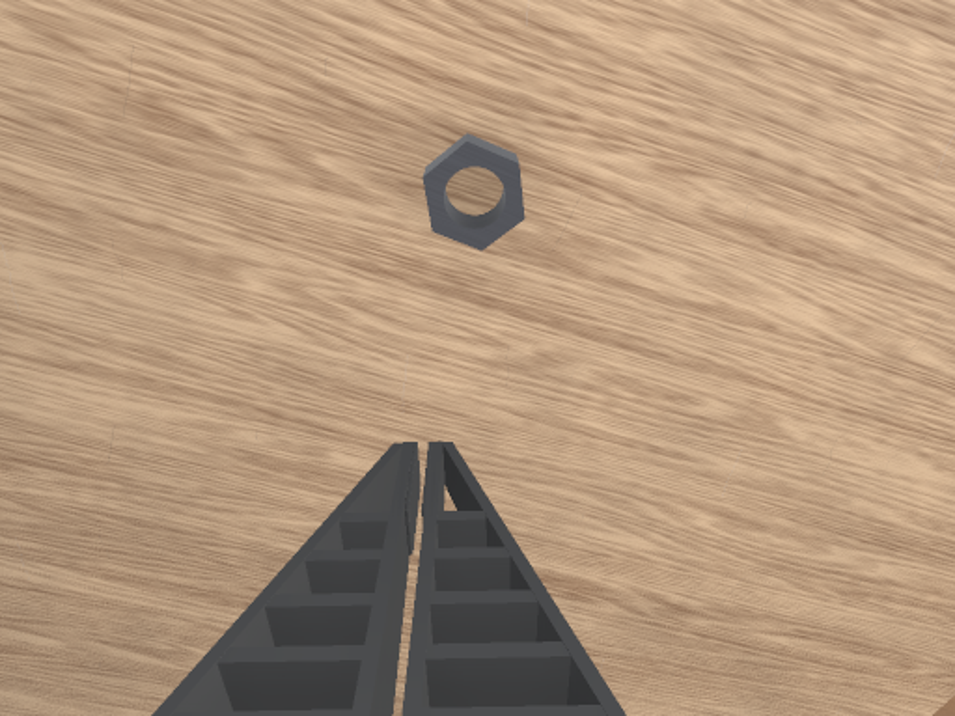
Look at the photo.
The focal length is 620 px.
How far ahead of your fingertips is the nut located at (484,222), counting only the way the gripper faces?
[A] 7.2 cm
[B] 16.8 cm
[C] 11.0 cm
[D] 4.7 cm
[B]
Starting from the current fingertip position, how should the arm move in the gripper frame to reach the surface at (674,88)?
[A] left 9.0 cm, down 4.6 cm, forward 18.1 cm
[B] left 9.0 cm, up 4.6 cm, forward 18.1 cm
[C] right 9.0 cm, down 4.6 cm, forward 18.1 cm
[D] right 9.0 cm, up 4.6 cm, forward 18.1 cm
[D]
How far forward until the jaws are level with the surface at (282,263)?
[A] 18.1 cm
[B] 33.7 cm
[A]
